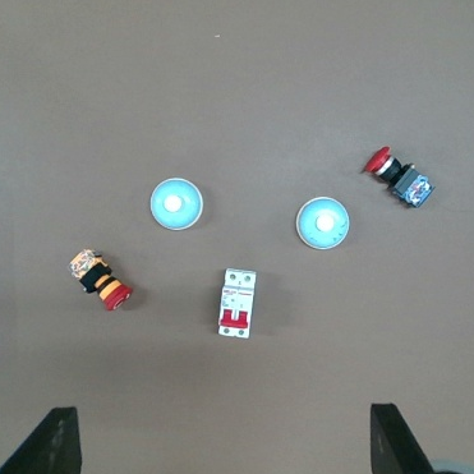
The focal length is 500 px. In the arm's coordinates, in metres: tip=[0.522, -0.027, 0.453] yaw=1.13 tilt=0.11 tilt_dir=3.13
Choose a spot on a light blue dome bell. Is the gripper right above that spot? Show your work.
Light blue dome bell: at (175, 203)
Going straight down, the gripper lands at: (262, 275)
Offset right in the picture ≈ -0.099 m
Offset up in the picture ≈ 0.090 m
Picture right, in the arm's axes = (cos(yaw), sin(yaw)) = (cos(1.13), sin(1.13)) = (0.427, 0.904)
Picture up, in the arm's axes = (-sin(yaw), cos(yaw)) = (-0.904, 0.427)
Move = offset right · picture right + offset up · picture up = -0.099 · (0.427, 0.904) + 0.090 · (-0.904, 0.427) = (-0.124, -0.051) m
Target = tip + move = (0.522, -0.027) + (-0.124, -0.051) = (0.398, -0.078) m
Distance to move = √((-0.124)² + (-0.051)²) = 0.134 m
Lined up (within 0.02 m)? 0.134 ≥ 0.02, so no
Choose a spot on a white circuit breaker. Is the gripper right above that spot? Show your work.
White circuit breaker: at (238, 289)
Going straight down, the gripper lands at: (262, 275)
Offset right in the picture ≈ -0.026 m
Offset up in the picture ≈ -0.010 m
Picture right, in the arm's axes = (cos(yaw), sin(yaw)) = (cos(1.13), sin(1.13)) = (0.427, 0.904)
Picture up, in the arm's axes = (-sin(yaw), cos(yaw)) = (-0.904, 0.427)
Move = offset right · picture right + offset up · picture up = -0.026 · (0.427, 0.904) + (-0.010) · (-0.904, 0.427) = (-0.002, -0.028) m
Target = tip + move = (0.522, -0.027) + (-0.002, -0.028) = (0.520, -0.055) m
Distance to move = √((-0.002)² + (-0.028)²) = 0.028 m
Lined up (within 0.02 m)? 0.028 ≥ 0.02, so no
